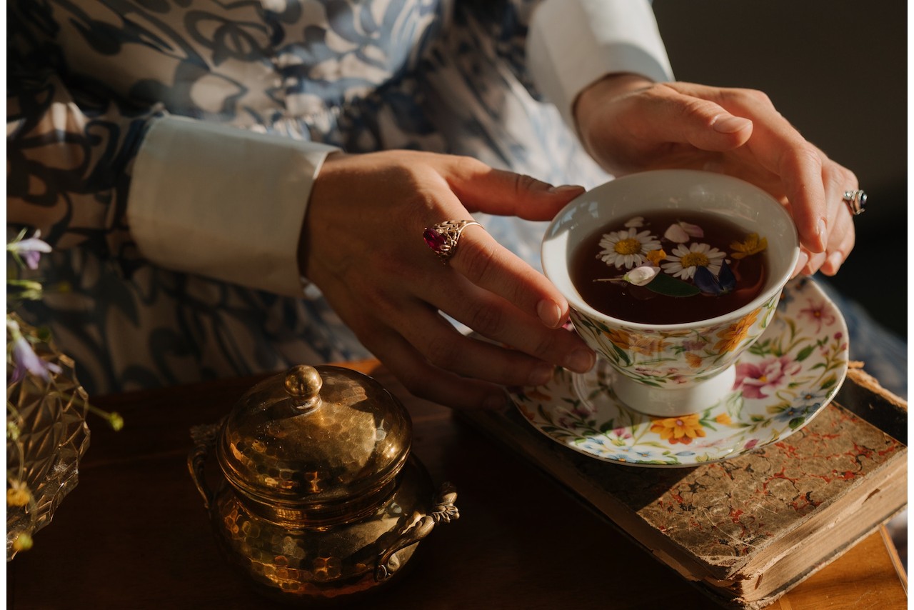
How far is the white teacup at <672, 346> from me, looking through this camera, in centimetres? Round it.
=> 43 cm
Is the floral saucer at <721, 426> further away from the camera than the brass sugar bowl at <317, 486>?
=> yes
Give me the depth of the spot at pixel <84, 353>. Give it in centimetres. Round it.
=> 60 cm
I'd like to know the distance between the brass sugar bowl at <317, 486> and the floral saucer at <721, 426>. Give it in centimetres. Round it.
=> 17 cm
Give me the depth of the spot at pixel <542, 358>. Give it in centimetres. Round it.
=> 48 cm
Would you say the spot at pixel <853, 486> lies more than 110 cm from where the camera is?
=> no
